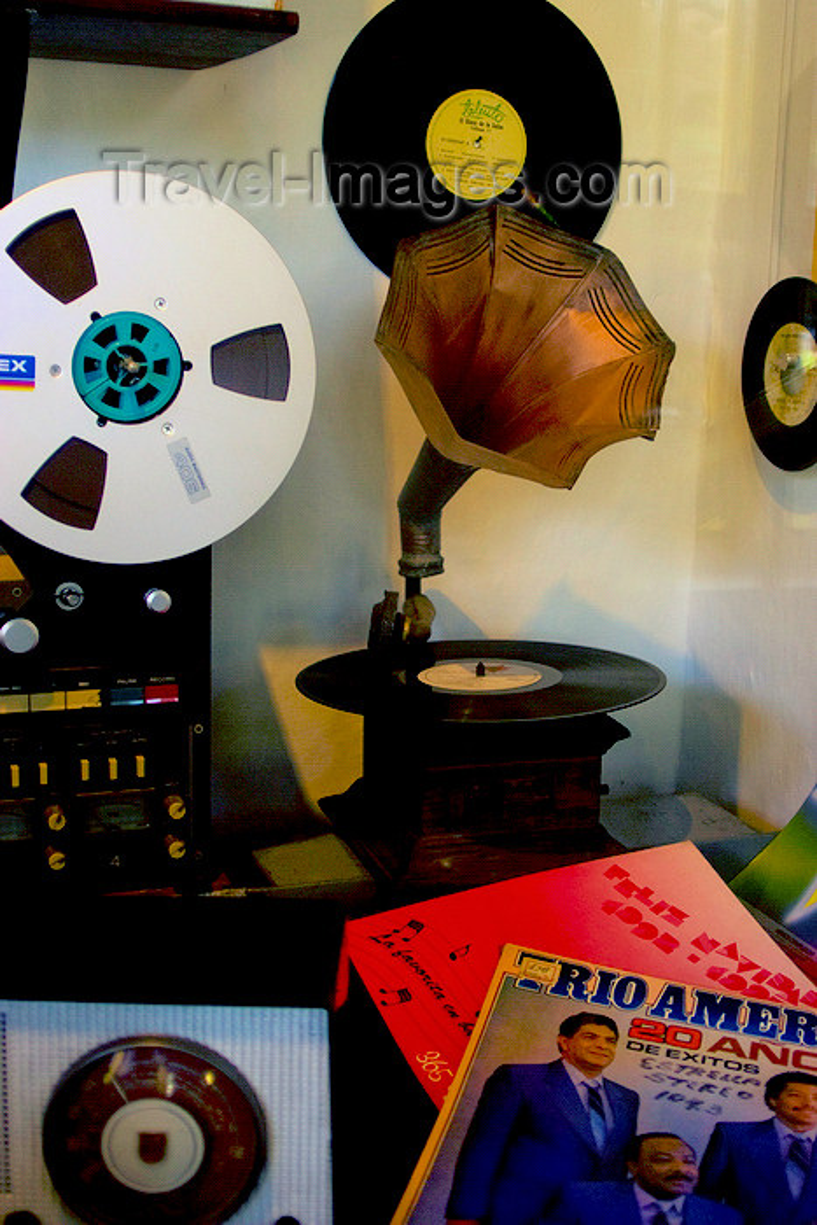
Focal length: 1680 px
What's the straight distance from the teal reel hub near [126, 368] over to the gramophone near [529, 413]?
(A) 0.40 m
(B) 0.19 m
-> (A) 0.40 m
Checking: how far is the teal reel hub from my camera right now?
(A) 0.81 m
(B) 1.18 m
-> (B) 1.18 m
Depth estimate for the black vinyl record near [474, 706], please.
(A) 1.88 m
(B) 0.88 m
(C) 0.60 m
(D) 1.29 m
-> (D) 1.29 m
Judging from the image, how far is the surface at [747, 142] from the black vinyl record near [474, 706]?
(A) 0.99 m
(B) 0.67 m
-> (B) 0.67 m
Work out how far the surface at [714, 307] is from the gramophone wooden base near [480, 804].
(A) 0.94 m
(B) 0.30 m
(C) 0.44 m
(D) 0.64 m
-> (D) 0.64 m
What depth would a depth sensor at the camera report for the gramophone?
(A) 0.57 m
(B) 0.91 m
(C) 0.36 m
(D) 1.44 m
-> (D) 1.44 m
